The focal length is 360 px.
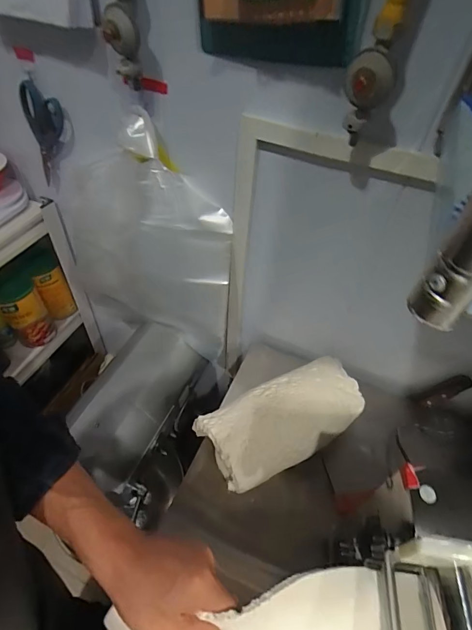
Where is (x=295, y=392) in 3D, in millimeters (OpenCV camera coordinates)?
(111, 145, 668)

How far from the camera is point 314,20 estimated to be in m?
0.422

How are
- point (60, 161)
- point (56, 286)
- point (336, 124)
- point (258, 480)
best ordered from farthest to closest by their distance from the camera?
point (56, 286) > point (60, 161) > point (336, 124) > point (258, 480)

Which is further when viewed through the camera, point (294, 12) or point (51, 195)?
point (51, 195)

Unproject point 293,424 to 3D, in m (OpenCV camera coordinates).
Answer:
(0.101, 0.192, 0.629)

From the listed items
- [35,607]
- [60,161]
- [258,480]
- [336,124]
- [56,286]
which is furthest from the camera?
[56,286]

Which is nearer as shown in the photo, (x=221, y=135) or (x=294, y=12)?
(x=294, y=12)

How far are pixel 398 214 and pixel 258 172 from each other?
23.9cm

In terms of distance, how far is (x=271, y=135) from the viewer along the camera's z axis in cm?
55.1

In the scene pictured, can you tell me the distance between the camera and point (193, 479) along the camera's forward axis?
2.317 ft

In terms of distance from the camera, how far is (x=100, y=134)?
72.8 centimetres

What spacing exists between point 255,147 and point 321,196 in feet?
0.448

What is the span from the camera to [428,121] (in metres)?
0.470

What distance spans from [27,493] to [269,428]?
381 mm

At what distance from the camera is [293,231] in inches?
26.16

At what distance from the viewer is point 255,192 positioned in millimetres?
636

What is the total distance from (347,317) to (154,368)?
477 millimetres

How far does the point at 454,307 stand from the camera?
0.238 meters

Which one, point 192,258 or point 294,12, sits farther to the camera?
point 192,258

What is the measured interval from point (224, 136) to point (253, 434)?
1.756 ft

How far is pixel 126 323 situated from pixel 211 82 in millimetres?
797

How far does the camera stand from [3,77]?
681 mm

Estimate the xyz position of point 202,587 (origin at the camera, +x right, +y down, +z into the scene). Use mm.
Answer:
(-31, 254, 334)
